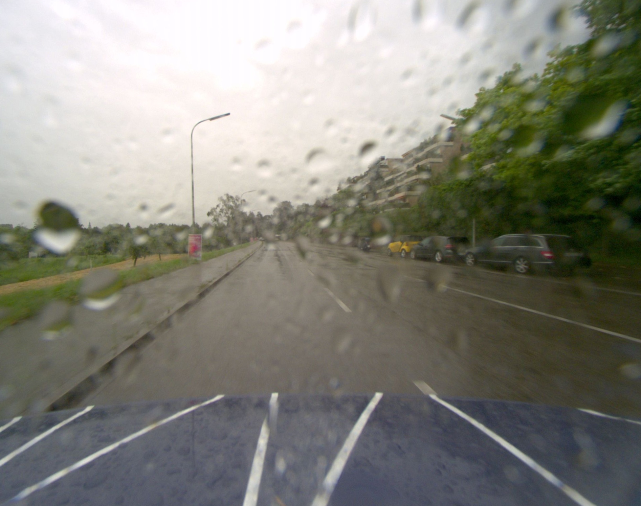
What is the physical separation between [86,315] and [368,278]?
8781 mm

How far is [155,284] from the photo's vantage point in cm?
962

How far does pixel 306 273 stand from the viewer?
13.3 metres

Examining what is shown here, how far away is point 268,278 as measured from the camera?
12144 millimetres

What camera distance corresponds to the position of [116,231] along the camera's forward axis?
71.9 m

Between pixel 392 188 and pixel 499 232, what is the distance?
43914mm

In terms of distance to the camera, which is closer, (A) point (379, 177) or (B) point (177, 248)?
(B) point (177, 248)

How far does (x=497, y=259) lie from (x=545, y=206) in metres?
9.86

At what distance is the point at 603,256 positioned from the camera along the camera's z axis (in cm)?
1571

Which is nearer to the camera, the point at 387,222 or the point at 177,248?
the point at 387,222

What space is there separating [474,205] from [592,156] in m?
10.4

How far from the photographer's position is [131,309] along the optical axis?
21.0 ft

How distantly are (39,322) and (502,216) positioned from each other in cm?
2195

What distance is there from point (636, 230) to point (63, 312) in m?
23.5

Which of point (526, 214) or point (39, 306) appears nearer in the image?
point (39, 306)

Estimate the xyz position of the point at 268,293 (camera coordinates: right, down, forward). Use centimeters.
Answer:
(-156, 117, 881)

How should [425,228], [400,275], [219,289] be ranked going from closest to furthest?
[219,289] < [400,275] < [425,228]

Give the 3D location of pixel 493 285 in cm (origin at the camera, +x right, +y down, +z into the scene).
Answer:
(504, 96, 1016)

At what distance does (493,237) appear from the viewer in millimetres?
20487

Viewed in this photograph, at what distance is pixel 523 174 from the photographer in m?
13.9

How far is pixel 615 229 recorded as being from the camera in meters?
19.0

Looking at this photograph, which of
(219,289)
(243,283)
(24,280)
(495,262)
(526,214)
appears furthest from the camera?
(24,280)

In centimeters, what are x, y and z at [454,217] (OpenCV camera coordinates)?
(874, -242, 2225)
